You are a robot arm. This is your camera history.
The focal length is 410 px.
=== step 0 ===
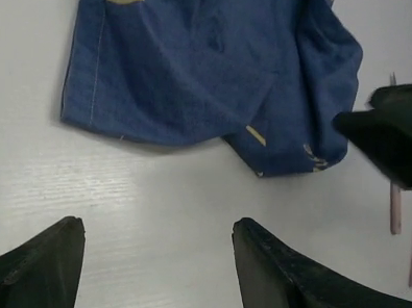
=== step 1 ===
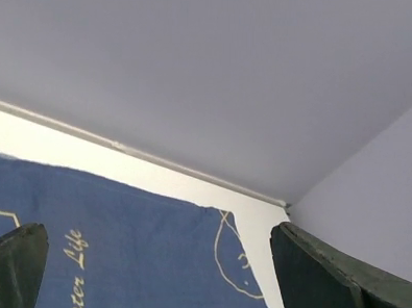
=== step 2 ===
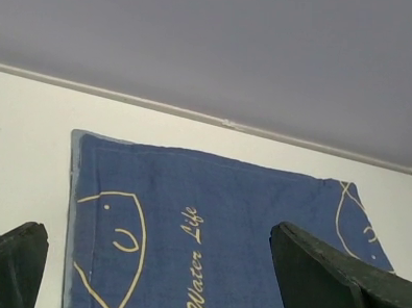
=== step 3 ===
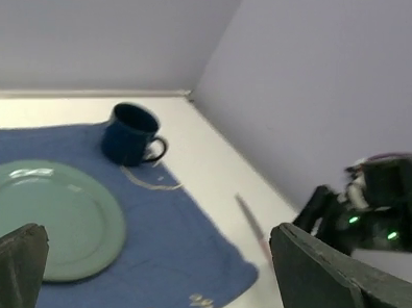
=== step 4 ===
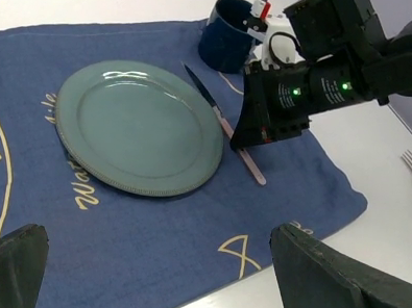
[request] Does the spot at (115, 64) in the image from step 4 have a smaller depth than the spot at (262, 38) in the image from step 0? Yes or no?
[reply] No
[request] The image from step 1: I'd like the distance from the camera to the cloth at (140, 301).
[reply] 21.0 inches
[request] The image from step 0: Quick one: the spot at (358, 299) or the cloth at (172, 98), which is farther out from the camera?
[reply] The cloth at (172, 98)
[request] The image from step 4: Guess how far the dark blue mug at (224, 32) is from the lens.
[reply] 24.3 inches
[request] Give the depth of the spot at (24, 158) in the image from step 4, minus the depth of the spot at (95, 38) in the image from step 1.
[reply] -8.5 inches
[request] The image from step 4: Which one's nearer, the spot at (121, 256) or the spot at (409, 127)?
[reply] The spot at (121, 256)
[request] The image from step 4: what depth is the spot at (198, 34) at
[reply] 27.0 inches
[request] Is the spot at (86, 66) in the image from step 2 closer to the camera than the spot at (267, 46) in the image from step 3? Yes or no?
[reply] Yes
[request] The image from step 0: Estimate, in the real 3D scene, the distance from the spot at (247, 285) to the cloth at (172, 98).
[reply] 7.6 inches
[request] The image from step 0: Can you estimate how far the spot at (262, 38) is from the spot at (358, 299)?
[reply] 15.2 inches
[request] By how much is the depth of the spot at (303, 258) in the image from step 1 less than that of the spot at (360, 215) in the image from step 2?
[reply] 25.6 inches
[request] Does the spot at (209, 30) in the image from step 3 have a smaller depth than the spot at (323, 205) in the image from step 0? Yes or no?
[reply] No
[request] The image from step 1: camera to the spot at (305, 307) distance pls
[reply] 4.5 inches
